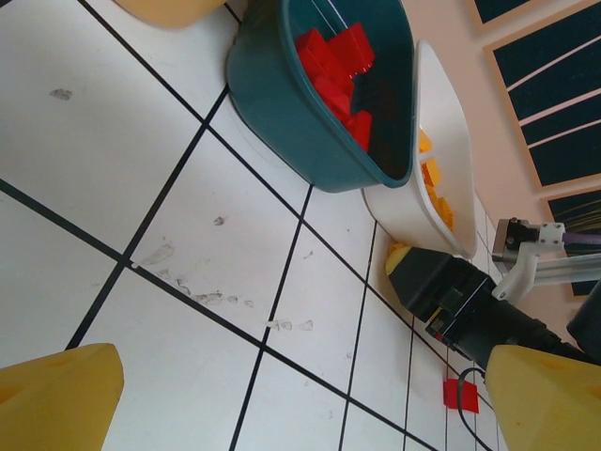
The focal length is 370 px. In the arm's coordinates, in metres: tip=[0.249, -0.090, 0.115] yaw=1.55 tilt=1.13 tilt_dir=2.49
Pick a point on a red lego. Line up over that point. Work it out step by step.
Red lego: pixel (349, 46)
Spot straight below the gripper: (105, 362)
Error right in the picture ≈ 0.162 m
Error up in the picture ≈ 0.284 m
Picture right, in the arm's axes = (cos(yaw), sin(yaw)) = (cos(1.55), sin(1.55)) = (0.021, 1.000)
Picture up, in the arm's axes = (-sin(yaw), cos(yaw)) = (-1.000, 0.021)
Move = error right × picture right + error up × picture up = 0.162 × (0.021, 1.000) + 0.284 × (-1.000, 0.021) = (-0.281, 0.168) m
New position = tip + move = (0.249, -0.090) + (-0.281, 0.168) = (-0.032, 0.078) m
Length of the move = √((-0.281)² + 0.168²) = 0.327 m
Lined up to begin with (within 0.02 m)? 0.327 ≥ 0.02, so no
